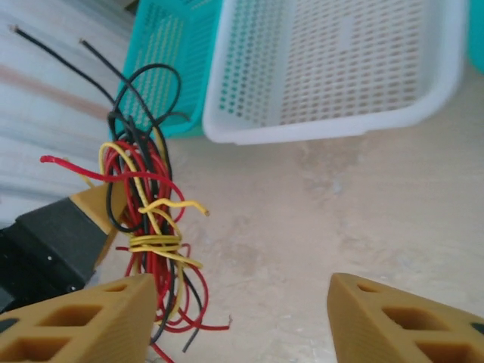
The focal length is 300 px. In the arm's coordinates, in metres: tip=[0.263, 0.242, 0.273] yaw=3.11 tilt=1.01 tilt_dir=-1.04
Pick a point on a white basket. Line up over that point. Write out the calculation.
White basket: at (306, 69)
Where the gripper would land: (419, 283)
Error right in the image ≈ -0.089 m
Error up in the image ≈ 0.281 m
Image right, in the arm's axes = (cos(yaw), sin(yaw)) = (cos(3.11), sin(3.11)) = (-1.000, 0.032)
Image up, in the arm's axes = (-sin(yaw), cos(yaw)) = (-0.032, -1.000)
Move = error right × image right + error up × image up = -0.089 × (-1.000, 0.032) + 0.281 × (-0.032, -1.000) = (0.080, -0.284) m
Target = tip + move = (0.263, 0.242) + (0.080, -0.284) = (0.343, -0.042) m
Length of the move = √(0.080² + (-0.284)²) = 0.295 m
Lined up before the move (within 0.02 m)? 0.295 ≥ 0.02, so no
